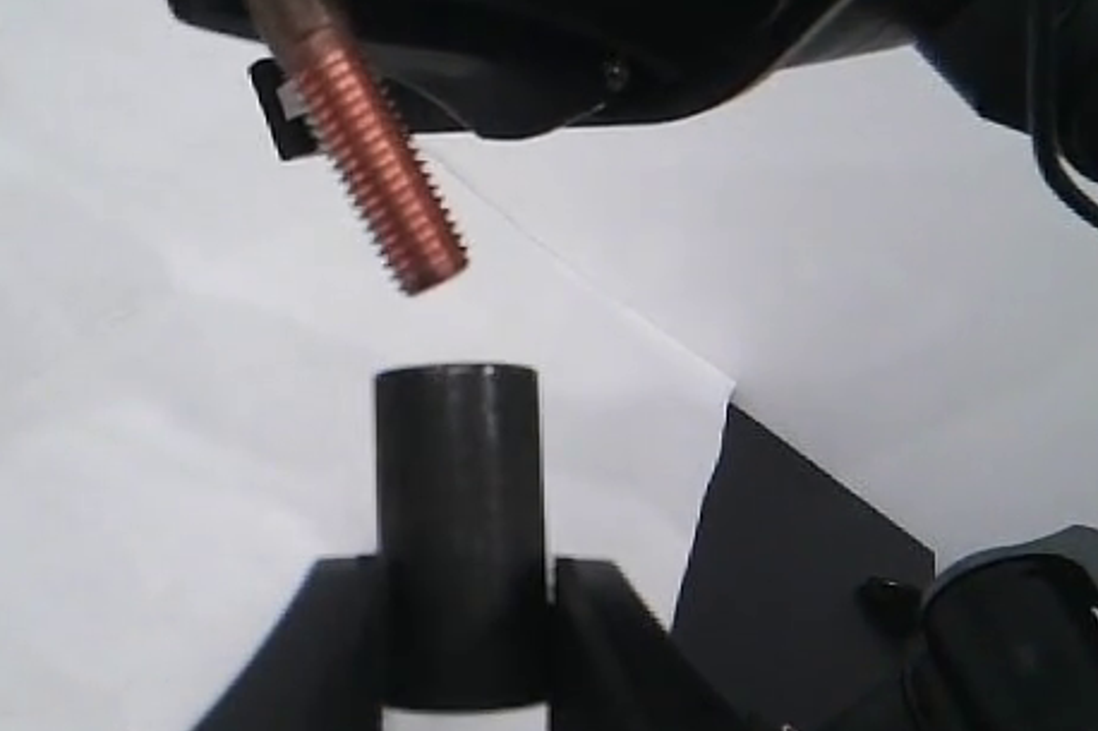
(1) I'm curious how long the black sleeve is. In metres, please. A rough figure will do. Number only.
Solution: 0.03
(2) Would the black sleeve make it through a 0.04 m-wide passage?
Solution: yes
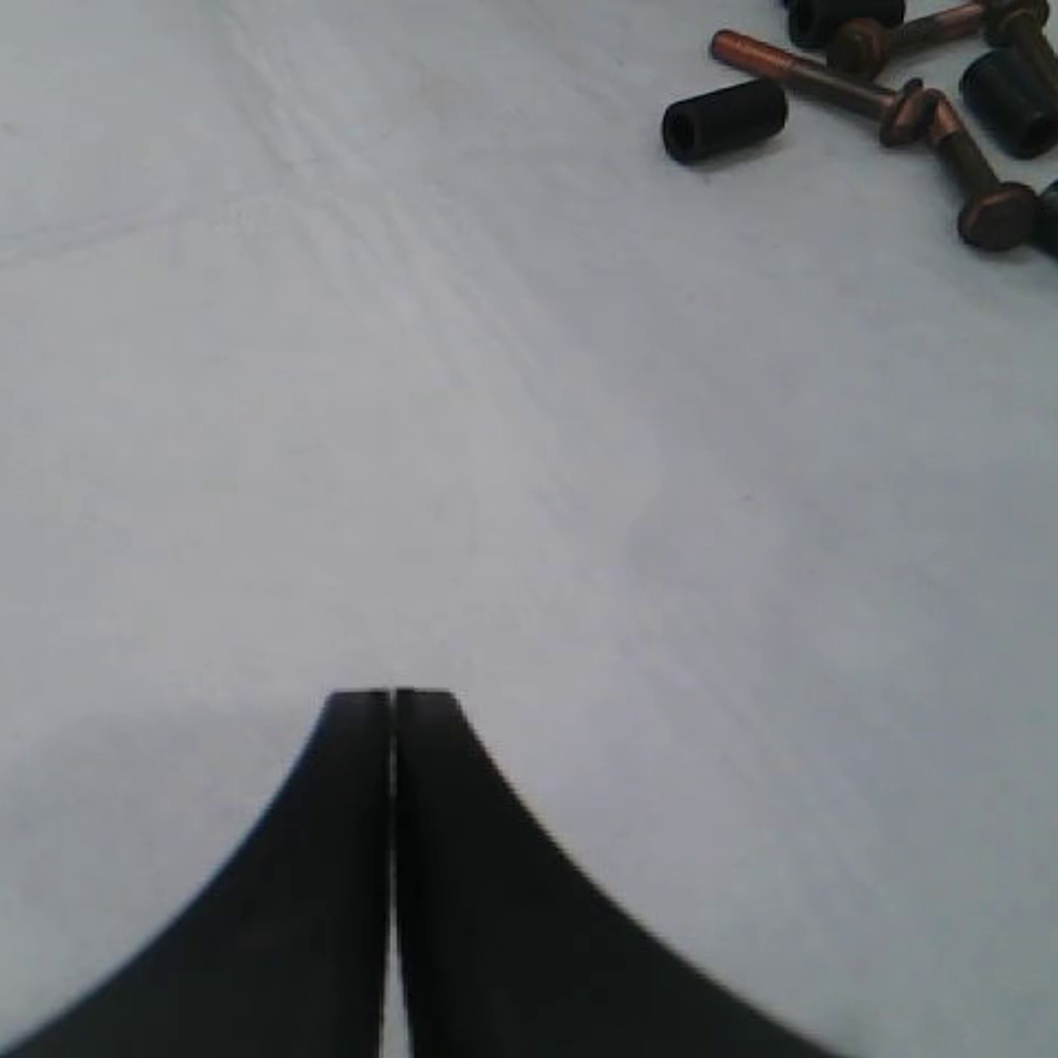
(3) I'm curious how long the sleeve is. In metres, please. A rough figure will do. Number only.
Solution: 0.04
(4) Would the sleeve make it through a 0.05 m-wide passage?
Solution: yes
